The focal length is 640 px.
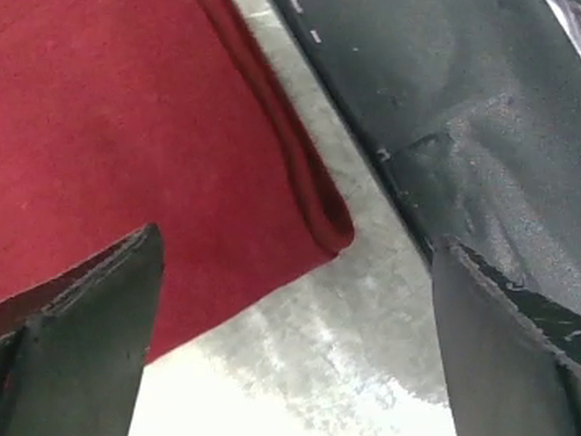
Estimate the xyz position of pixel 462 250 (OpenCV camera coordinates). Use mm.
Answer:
(35, 7, 129)

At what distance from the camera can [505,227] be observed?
179 millimetres

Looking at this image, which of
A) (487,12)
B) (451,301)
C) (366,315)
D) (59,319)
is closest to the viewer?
(59,319)

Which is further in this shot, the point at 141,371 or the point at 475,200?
the point at 475,200

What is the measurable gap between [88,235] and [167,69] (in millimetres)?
60

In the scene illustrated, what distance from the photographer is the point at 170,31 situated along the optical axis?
7.74 inches

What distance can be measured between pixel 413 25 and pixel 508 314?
0.108m

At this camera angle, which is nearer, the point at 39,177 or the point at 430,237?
the point at 430,237

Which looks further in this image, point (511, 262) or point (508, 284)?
point (511, 262)

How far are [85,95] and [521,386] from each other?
16.7cm

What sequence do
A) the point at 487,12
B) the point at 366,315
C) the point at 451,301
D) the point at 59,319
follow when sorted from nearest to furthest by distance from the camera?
1. the point at 59,319
2. the point at 451,301
3. the point at 487,12
4. the point at 366,315

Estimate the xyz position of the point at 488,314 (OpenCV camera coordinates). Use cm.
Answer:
(3.1, 1.5, 10.0)

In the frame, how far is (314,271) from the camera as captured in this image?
0.196 meters

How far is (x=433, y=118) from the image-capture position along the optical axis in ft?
0.590

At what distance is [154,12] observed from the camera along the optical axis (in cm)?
19.7

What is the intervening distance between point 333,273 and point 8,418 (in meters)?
0.123

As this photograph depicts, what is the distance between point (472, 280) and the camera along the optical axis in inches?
4.38

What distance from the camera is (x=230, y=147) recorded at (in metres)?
0.197

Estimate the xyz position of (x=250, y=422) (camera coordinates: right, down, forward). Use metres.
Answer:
(-0.012, 0.064, 0.208)

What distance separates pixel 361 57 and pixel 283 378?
101mm

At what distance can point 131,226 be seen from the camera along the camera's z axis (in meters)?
0.208

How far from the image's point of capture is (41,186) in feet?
0.700
